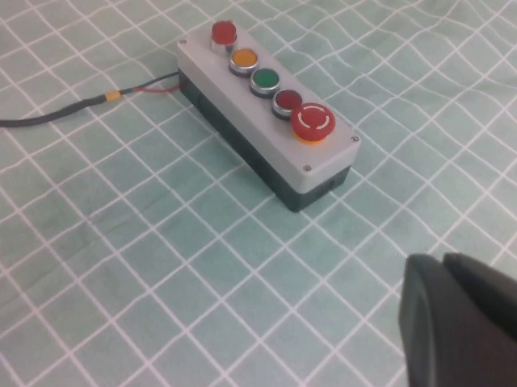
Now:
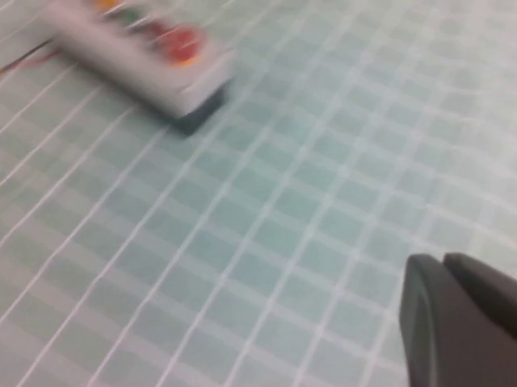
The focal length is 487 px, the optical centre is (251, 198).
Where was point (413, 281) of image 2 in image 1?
on the gripper
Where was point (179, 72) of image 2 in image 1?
[303, 151]
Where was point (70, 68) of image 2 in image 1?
[185, 109]
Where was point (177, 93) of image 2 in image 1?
[298, 171]
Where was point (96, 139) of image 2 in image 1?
[196, 192]
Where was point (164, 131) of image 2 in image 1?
[268, 199]
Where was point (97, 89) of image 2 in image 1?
[209, 138]
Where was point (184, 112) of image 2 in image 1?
[296, 191]
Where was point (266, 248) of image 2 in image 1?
[349, 371]
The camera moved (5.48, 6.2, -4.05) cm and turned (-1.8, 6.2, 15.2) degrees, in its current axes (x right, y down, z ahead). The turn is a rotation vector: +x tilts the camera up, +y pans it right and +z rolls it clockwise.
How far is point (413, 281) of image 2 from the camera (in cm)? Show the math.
Match in image 1: it moves with the camera, so can't triangulate
Depth ≈ 10.5 cm
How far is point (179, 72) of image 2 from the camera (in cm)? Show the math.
Match in image 1: (303, 151)
Lens distortion: small
With the camera's turn undone = (303, 151) rotated by (1.8, -6.2, -15.2) degrees = (235, 131)
Disparity in y = 131 − 72 = 59 px
Pixels from centre = 131 − 198 = -67 px
Depth = (focal length × move down − pixels from centre × move ahead) ÷ disparity = (487 × 6.2 − (-67) × (-4.05)) ÷ 59 = (3019.4 − 271.35) ÷ 59 = 2748.05 ÷ 59 = 46.6 cm
